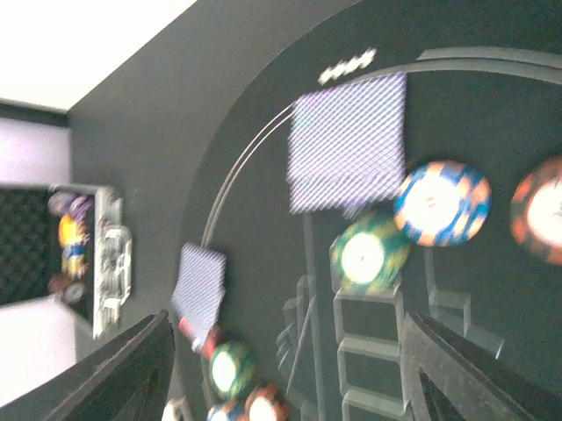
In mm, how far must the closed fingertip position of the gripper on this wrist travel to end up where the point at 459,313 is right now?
135

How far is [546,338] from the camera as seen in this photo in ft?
0.526

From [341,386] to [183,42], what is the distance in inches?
14.57

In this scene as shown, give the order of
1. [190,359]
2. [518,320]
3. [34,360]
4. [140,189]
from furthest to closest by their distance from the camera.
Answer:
[34,360], [140,189], [190,359], [518,320]

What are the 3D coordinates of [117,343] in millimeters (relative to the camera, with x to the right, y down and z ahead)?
(-34, 28, 72)

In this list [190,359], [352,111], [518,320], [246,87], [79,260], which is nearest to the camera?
[518,320]

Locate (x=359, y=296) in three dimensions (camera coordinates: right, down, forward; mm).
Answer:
(54, 57, 228)

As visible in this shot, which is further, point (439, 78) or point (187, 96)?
point (187, 96)

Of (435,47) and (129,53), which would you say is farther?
(129,53)

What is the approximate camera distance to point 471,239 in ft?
0.597

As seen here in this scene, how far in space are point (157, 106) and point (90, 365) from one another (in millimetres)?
403

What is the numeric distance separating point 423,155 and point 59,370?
78.3cm

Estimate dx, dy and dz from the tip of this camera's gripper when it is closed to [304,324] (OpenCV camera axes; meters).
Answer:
(0.018, 0.052, 0.165)

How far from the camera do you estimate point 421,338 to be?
0.261 ft

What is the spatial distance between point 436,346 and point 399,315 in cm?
14.8

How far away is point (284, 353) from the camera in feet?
0.901

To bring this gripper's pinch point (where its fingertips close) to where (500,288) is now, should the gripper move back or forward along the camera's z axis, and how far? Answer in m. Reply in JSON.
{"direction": "forward", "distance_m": 0.077}

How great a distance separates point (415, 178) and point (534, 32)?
0.087 meters

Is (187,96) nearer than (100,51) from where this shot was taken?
Yes

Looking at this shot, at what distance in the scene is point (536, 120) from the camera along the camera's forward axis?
6.40 inches

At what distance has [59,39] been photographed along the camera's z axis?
420mm

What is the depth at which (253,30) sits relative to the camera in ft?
0.981

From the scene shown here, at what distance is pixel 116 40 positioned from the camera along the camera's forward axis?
43.1cm

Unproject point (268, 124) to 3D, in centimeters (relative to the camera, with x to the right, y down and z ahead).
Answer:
(-0.8, -7.2, 28.5)

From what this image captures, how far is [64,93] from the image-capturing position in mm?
584

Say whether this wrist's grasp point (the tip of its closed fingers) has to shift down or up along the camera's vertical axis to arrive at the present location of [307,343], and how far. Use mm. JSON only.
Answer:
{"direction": "down", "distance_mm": 66}

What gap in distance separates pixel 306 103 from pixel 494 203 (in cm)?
14.3
